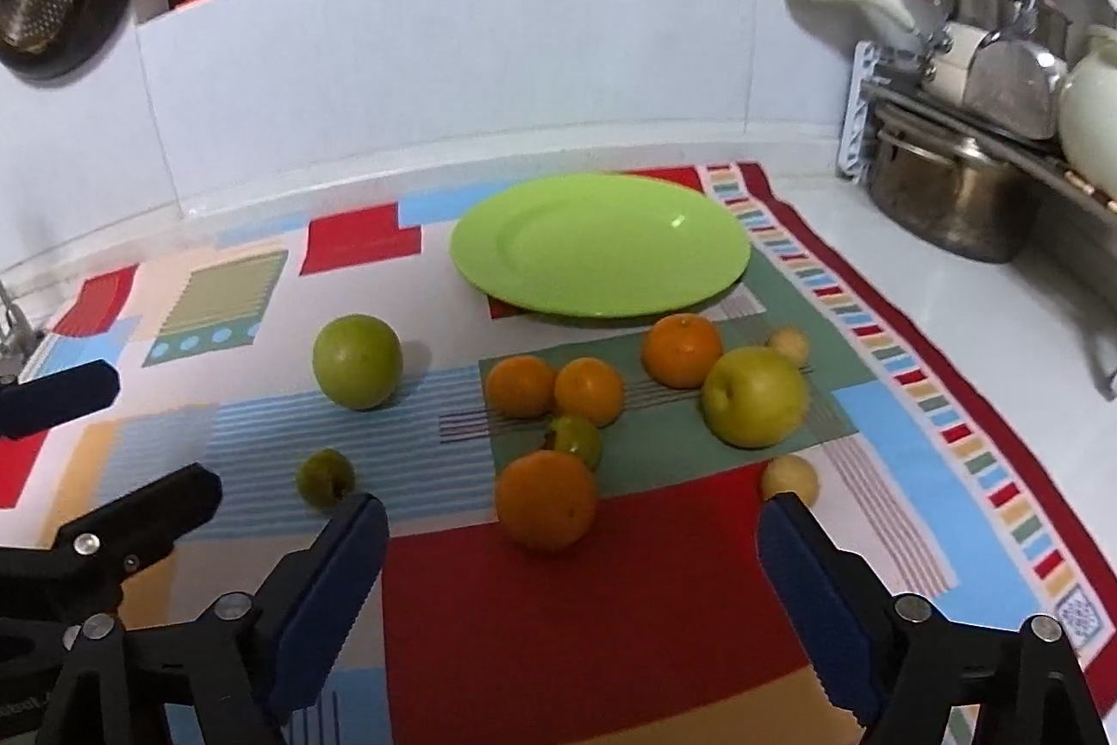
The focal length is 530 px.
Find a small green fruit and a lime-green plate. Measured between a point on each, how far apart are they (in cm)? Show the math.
Small green fruit: pixel (327, 475), depth: about 21.4 cm
Lime-green plate: pixel (571, 246), depth: about 39.9 cm
Offset in the image plane: about 17.2 cm
Depth offset = 39.9 - 21.4 = 18.5 cm
Distance = sqrt(offset in the image plane^2 + depth offset^2) = sqrt(17.2^2 + 18.5^2) = 25.3 cm
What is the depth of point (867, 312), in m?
0.337
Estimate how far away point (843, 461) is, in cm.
23.8
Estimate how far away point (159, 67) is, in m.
0.326
